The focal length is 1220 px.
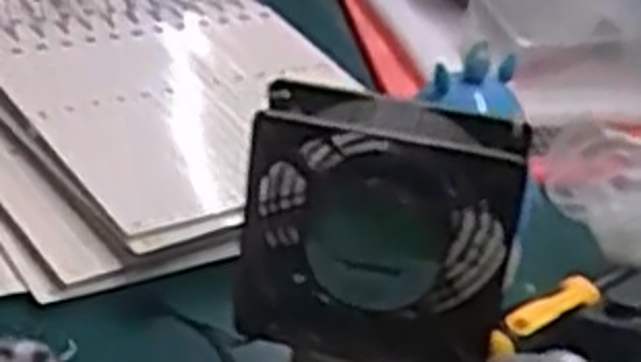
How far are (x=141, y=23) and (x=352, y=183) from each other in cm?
33.8

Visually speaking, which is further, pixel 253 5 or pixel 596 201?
pixel 253 5

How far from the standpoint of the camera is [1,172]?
692mm

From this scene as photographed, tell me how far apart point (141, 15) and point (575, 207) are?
1.079 ft

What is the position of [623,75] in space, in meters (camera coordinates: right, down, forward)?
(0.205, -0.072, 0.846)

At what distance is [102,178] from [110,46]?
97 mm

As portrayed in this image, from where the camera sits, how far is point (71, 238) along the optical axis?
2.148ft

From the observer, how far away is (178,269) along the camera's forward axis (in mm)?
661

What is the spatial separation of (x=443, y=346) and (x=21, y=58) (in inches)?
13.42

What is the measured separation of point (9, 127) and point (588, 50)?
39.5 centimetres

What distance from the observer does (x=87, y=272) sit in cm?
64.2

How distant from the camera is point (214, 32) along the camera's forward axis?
839mm

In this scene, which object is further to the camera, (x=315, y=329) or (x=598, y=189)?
(x=598, y=189)

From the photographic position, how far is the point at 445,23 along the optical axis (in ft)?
3.046

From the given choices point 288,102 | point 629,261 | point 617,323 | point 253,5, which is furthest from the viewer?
point 253,5

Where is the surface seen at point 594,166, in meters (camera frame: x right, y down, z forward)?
(0.149, -0.008, 0.679)

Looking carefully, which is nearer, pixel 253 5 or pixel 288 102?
pixel 288 102

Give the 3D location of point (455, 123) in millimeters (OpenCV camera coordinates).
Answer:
(59, -25, 540)

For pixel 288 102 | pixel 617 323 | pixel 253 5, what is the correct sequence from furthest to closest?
pixel 253 5 → pixel 617 323 → pixel 288 102

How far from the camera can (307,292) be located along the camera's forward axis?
56.4cm

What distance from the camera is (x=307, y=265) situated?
555mm

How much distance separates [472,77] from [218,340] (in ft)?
0.595

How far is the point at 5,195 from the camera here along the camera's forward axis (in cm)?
68.5
